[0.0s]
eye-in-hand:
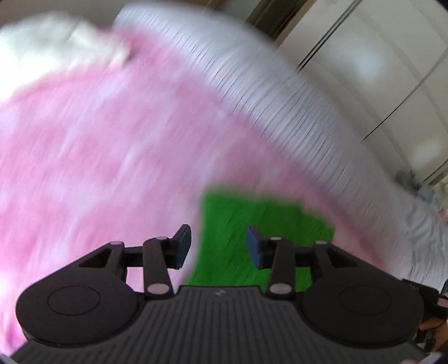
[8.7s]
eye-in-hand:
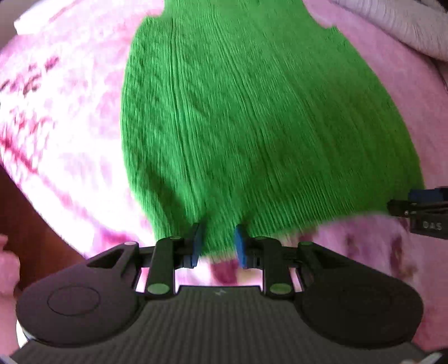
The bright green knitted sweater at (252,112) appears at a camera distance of 20.4 centimetres.
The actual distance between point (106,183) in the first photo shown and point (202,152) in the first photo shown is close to 16.9 centimetres.
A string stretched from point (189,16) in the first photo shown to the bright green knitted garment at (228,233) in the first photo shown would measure 57.9 centimetres.
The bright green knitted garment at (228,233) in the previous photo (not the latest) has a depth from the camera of 28.4 centimetres.
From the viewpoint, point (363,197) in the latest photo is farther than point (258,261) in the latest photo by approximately 8.8 centimetres.
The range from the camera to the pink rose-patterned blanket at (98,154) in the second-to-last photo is 24.6 centimetres.
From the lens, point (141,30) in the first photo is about 47.3 centimetres away.
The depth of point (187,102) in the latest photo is 20.5 centimetres.
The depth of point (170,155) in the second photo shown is 18.4 centimetres.
